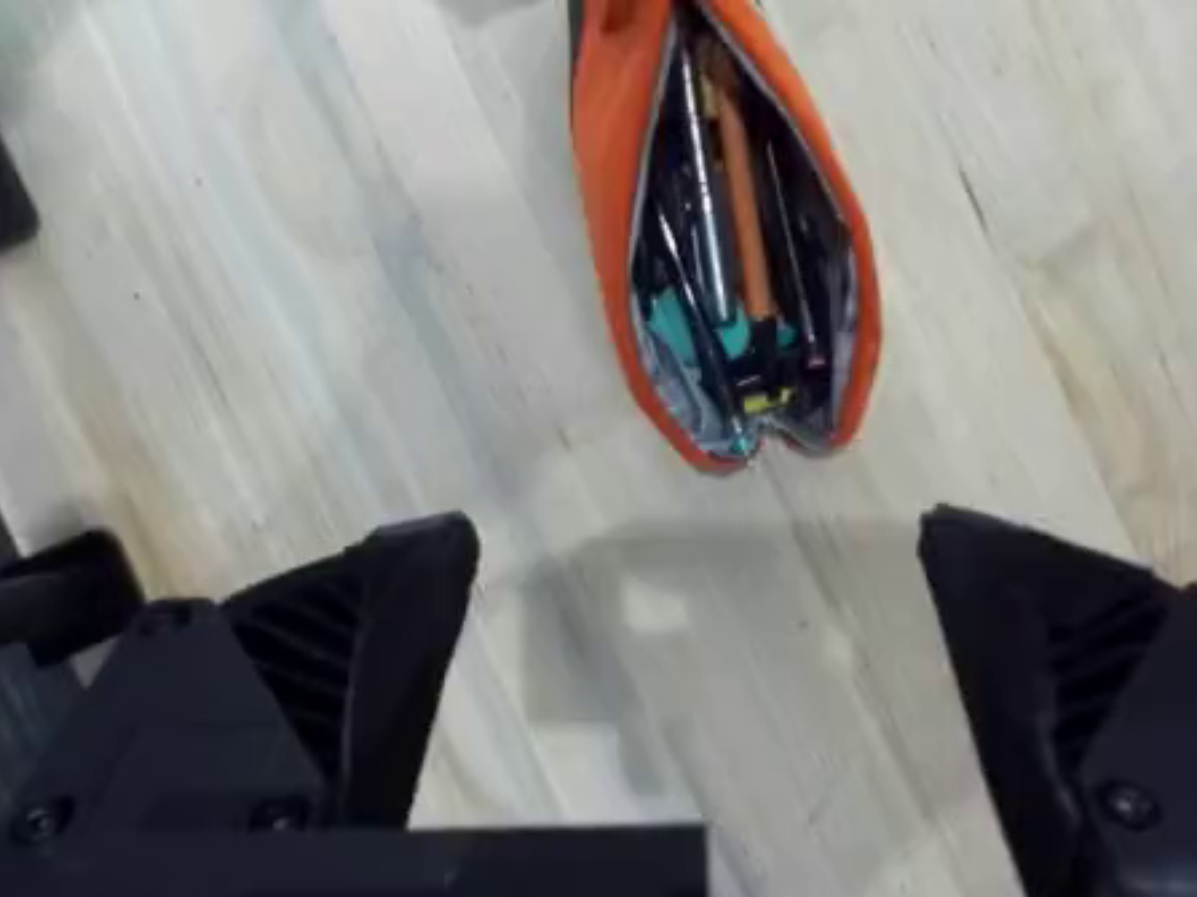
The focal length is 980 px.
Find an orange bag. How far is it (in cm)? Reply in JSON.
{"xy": [729, 236], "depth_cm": 39.9}
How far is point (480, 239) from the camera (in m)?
0.432
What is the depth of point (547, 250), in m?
0.433
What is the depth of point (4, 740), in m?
1.209
